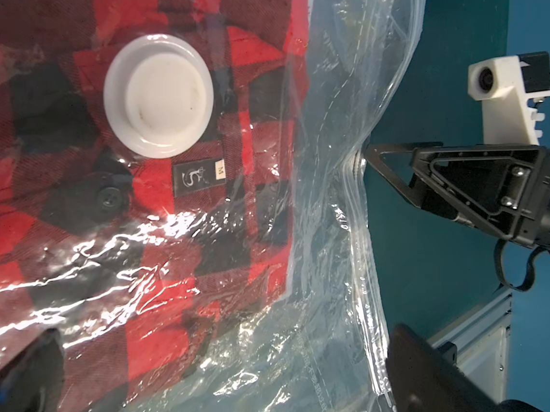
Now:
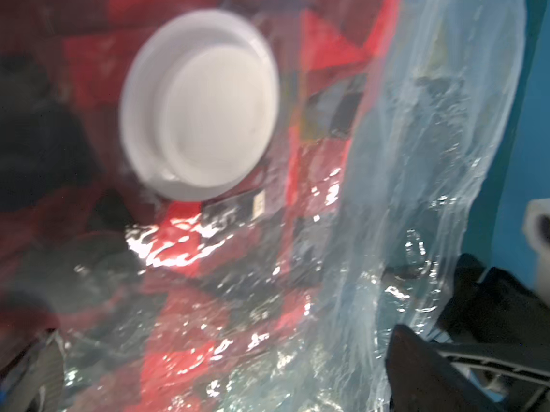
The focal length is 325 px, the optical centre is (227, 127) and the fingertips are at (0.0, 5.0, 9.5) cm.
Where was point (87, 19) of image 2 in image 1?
[85, 42]
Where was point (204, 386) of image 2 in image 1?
[189, 313]
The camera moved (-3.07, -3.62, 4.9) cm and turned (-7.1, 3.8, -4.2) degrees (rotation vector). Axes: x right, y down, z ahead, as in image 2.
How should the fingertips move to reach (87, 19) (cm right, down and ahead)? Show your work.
In image 1: (85, 42)
Lens distortion: small, but non-square pixels can throw off triangulation
Depth: about 7.8 cm
Right of the camera: about -3.4 cm
Down from the camera: about -2.4 cm
From the fingertips = (right, down, depth) - fingertips = (-3.4, -2.4, 7.8) - (0.0, 5.0, 9.5) = (-3.4, -7.4, -1.7) cm
Would the fingertips close on that exact spot? no
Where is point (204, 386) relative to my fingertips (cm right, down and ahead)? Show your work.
In image 1: (189, 313)
Lens distortion: small
Corrected for the turn = (189, 313) rotated by (7.1, -3.8, 4.2) degrees = (158, 261)
Shift in y = 261 - 386 = -125 px
Pixels from centre = 261 - 127 = 134 px
Depth = (focal length * move down - pixels from centre * move ahead) / shift = (325 * (-3.62) - 134 * 4.9) / (-125) = (-1176.5 - 656.6) / (-125) = -1833.1 / (-125) = 14.7 cm
Right of the camera: about -1.1 cm
Down from the camera: about 11.0 cm
From the fingertips = (right, down, depth) - fingertips = (-1.1, 11.0, 14.7) - (0.0, 5.0, 9.5) = (-1.1, 6.0, 5.2) cm
Would the fingertips close on that exact spot? no
